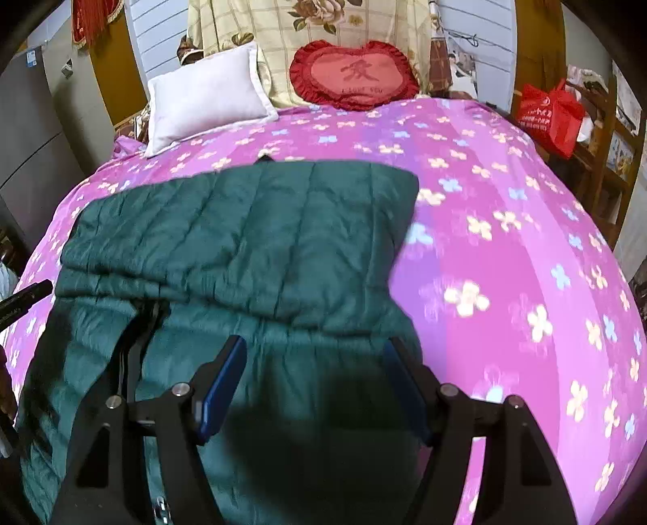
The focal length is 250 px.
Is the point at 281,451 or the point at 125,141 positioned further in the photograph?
the point at 125,141

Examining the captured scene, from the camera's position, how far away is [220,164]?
41.5cm

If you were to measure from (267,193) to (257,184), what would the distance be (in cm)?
2.0

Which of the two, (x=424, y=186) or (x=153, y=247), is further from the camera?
(x=424, y=186)

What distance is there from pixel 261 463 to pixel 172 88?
3.147 ft

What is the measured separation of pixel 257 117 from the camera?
2.016ft

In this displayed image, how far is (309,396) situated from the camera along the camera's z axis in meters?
0.14

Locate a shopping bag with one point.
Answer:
(554, 113)

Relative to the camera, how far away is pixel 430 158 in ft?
1.17

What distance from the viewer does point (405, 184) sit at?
0.21 meters

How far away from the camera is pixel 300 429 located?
122 mm

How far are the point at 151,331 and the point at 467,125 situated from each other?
74.9 cm

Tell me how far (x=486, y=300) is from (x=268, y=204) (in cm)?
21.2

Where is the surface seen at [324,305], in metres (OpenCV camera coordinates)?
(0.007, 0.017, 0.144)

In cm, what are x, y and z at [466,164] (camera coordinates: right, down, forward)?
(27.2, -19.6, 34.2)

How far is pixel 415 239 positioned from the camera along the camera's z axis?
240 millimetres

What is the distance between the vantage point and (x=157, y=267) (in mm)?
161

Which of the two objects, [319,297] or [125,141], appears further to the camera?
[125,141]
